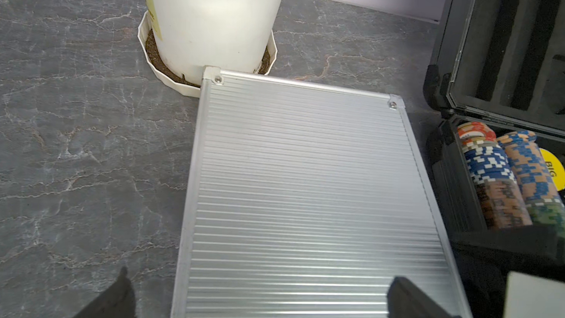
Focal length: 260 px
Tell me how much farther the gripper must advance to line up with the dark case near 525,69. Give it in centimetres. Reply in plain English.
To be level with the dark case near 525,69, the gripper must still advance 26.6 centimetres.
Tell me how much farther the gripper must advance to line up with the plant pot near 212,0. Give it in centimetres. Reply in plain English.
To be level with the plant pot near 212,0, the gripper must still advance 16.9 centimetres.
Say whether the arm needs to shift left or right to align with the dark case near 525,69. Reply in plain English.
To center on the dark case near 525,69, the arm must translate right.
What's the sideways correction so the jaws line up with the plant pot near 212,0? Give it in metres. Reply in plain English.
In the left-right direction, the plant pot near 212,0 is displaced from the claw by 0.033 metres to the left.
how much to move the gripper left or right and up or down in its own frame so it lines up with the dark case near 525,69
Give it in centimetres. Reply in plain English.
The alignment correction needed for the dark case near 525,69 in gripper coordinates is 33.8 centimetres to the right and 2.4 centimetres up.
